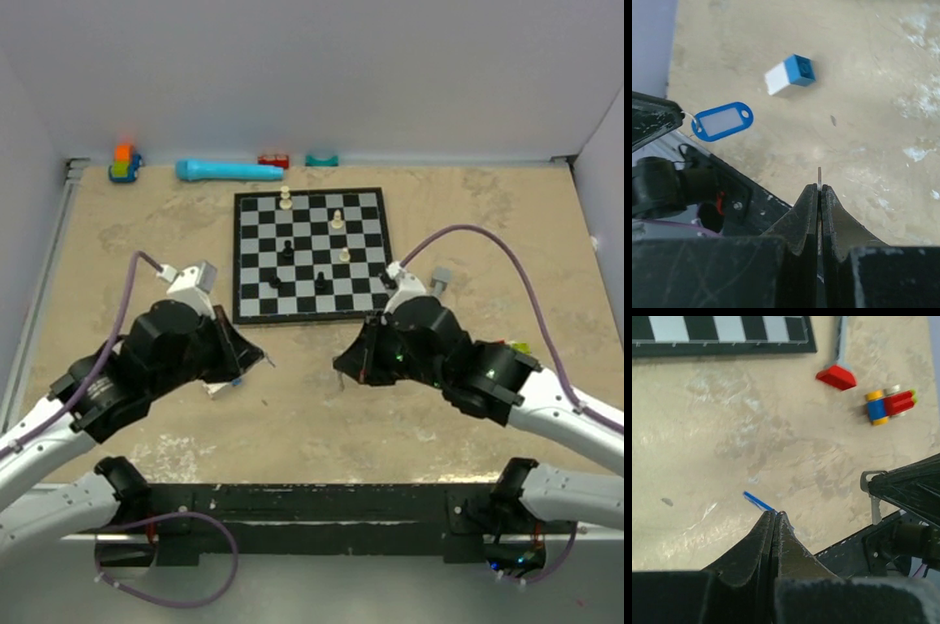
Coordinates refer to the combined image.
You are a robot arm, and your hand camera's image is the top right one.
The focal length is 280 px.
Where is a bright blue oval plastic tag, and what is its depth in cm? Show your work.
Pixel: (722, 122)
Opposite edges: (718, 107), (727, 136)
Span in the image = sqrt((727 - 718)**2 + (136 - 107)**2) = 30 px
True span ~ 2.1 cm
Distance = focal length * true span / span in the image = 280 * 2.1 / 30 = 19.6 cm
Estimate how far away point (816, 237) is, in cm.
8.3
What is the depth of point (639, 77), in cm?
60.9
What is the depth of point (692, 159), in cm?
54.3
